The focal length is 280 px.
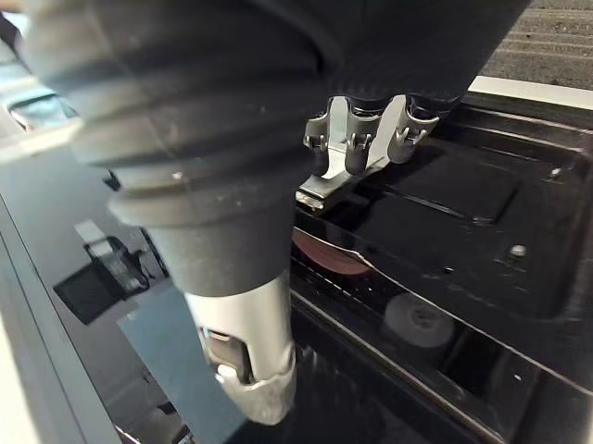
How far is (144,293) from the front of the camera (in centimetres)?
17.6

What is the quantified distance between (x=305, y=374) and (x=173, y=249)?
0.101 m

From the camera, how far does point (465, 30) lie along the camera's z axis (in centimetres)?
6.2

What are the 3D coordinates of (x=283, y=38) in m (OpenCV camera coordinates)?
(-0.001, -0.034, 0.049)

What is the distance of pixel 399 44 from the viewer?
0.203 feet

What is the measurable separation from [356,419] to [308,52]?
13.5 cm

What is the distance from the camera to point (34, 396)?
142mm

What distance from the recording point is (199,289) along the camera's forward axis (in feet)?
0.216

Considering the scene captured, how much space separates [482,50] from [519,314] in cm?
10.8

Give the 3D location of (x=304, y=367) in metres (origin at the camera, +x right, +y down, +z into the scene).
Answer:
(0.008, 0.066, 0.138)

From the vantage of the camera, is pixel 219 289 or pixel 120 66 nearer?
pixel 120 66

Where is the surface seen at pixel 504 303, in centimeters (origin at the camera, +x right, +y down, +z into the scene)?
(10.2, 3.4, 13.3)

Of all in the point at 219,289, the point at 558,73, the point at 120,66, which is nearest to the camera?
the point at 120,66

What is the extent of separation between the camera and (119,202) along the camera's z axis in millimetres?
61

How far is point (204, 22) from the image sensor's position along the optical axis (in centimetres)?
4.3

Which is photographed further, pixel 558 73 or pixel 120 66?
pixel 558 73

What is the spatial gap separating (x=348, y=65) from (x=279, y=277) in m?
0.053

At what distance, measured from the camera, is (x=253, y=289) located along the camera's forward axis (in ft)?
0.215

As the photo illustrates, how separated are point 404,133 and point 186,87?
12.6cm

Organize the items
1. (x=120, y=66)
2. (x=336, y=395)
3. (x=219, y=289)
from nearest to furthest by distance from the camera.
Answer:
(x=120, y=66) → (x=219, y=289) → (x=336, y=395)

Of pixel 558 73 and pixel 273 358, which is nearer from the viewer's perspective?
pixel 273 358

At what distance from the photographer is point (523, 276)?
14.3cm
